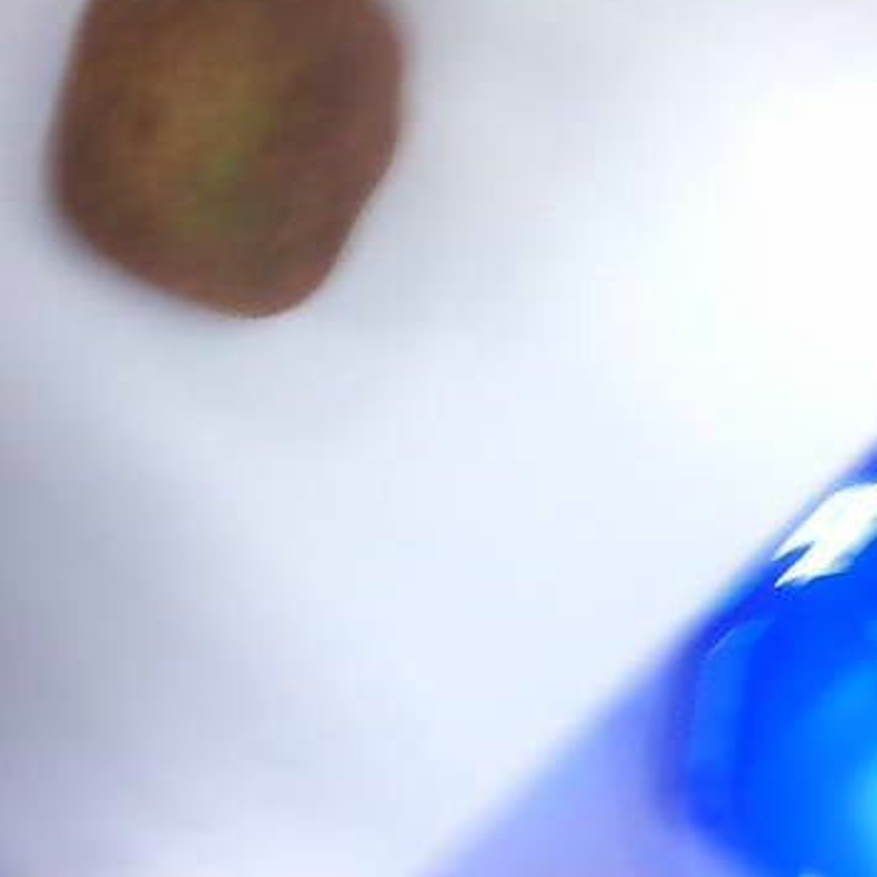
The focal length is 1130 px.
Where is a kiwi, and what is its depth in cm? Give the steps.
Position in the image: (235, 68)
Edges: (79, 30), (378, 179)
Size in pixels = √((378 - 79)² + (179 - 30)²) = 334 px
Actual size ≈ 5.7 cm
Depth = focal length · actual size / size in pixels = 1130 · 5.7 / 334 = 19.3 cm
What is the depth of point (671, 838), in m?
0.26
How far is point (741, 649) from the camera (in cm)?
25.0
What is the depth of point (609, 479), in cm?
24.1
